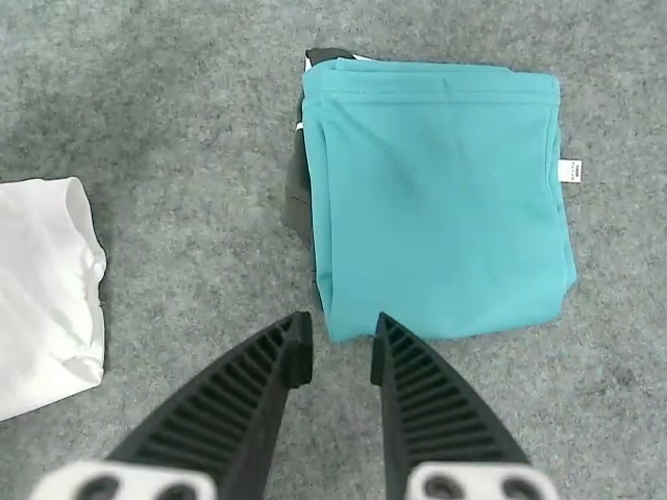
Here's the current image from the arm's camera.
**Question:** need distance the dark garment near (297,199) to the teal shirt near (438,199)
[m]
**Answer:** 0.087

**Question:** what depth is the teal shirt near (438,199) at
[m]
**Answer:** 0.279

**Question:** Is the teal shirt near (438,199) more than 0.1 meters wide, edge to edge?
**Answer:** Yes.

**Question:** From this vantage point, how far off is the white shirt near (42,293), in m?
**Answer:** 0.288

